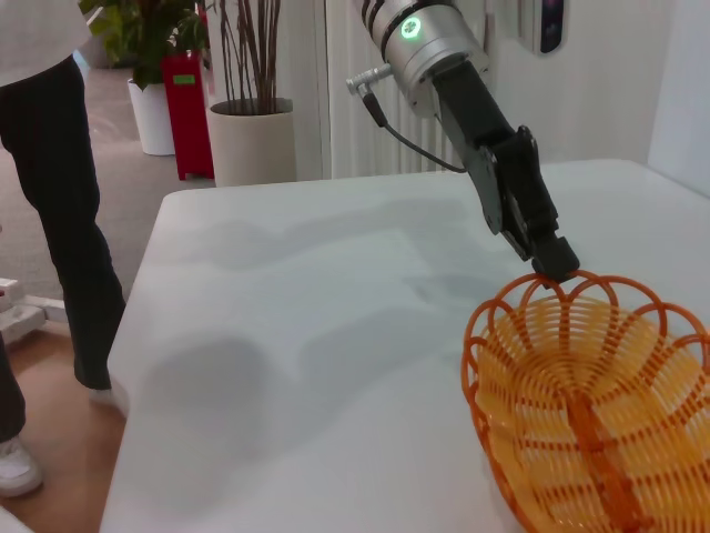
Prompt: From the camera, how far is the spot at (166, 240)?
(1) 98.7 cm
(2) 67.0 cm
Response: (2) 67.0 cm

Prompt: Need to know if the spot at (446, 98) is further from the camera than the spot at (117, 195).
(1) No
(2) Yes
Response: (1) No

Prompt: Which lies at the greater depth: the spot at (128, 189) or the spot at (369, 393)?
(1) the spot at (128, 189)
(2) the spot at (369, 393)
Response: (1) the spot at (128, 189)

Prompt: How far off is the spot at (152, 121) from whoever took this picture?
(1) 311.7 cm
(2) 198.3 cm
Response: (1) 311.7 cm

Prompt: camera to the spot at (265, 383) distance pls
(1) 94.3 cm
(2) 64.2 cm
(3) 138.6 cm
(4) 43.7 cm
Response: (4) 43.7 cm

